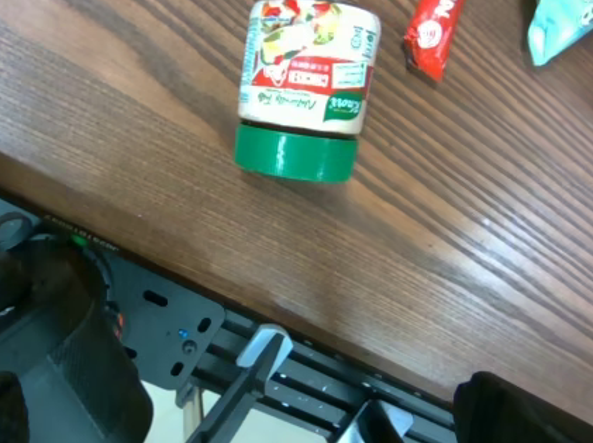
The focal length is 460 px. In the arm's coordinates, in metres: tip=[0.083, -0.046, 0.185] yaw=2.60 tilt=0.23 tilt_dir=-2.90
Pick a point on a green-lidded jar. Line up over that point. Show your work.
Green-lidded jar: at (313, 35)
Spot straight below the gripper: (193, 196)
Error right in the picture ≈ 0.052 m
Error up in the picture ≈ 0.088 m
Picture right, in the arm's axes = (cos(yaw), sin(yaw)) = (cos(2.60), sin(2.60)) = (-0.857, 0.516)
Picture up, in the arm's axes = (-sin(yaw), cos(yaw)) = (-0.516, -0.857)
Move = error right × picture right + error up × picture up = 0.052 × (-0.857, 0.516) + 0.088 × (-0.516, -0.857) = (-0.090, -0.049) m
New position = tip + move = (0.083, -0.046) + (-0.090, -0.049) = (-0.007, -0.095) m
Length of the move = √((-0.090)² + (-0.049)²) = 0.102 m
Lined up before the move (within 0.02 m)? 0.102 ≥ 0.02, so no
